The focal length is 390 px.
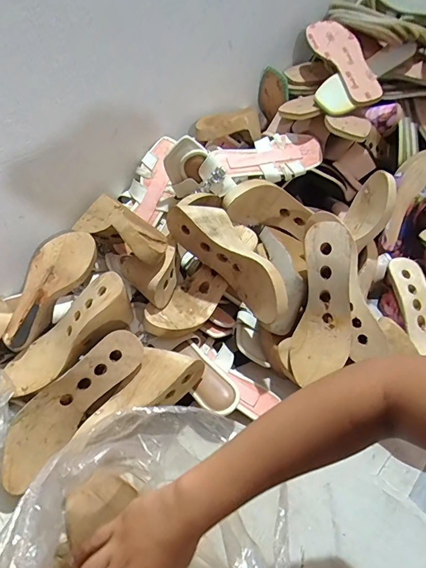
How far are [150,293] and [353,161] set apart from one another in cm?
47.7

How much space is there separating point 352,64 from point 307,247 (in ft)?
1.386

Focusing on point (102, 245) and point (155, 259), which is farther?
point (102, 245)

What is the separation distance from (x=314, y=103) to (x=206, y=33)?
0.761 feet

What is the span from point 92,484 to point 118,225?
322 mm

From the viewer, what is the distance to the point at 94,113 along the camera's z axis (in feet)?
2.009

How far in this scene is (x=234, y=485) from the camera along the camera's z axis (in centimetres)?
32.4

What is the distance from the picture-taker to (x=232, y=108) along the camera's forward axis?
814mm

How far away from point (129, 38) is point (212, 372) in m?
0.521

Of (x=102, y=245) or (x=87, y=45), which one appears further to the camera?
(x=102, y=245)

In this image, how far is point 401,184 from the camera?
0.717 meters

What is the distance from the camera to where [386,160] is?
2.696 ft

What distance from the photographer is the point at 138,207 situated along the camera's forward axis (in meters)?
0.697

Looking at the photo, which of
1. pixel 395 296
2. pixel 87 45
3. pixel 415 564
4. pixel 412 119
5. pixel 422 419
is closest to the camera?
pixel 422 419

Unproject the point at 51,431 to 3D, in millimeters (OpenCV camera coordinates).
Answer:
(-215, 196, 521)

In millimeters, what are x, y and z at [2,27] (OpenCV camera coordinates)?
(-252, -307, 468)

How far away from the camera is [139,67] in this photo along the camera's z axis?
0.638 meters

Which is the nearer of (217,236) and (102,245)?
(217,236)

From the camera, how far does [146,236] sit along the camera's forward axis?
0.541 metres

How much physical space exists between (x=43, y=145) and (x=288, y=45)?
0.547 m

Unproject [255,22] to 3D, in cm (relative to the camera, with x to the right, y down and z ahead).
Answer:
(7.6, -47.3, 70.8)

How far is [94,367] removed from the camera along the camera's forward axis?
0.516 m

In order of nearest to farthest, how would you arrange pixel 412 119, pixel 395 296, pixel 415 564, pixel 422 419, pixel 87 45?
1. pixel 422 419
2. pixel 415 564
3. pixel 87 45
4. pixel 395 296
5. pixel 412 119
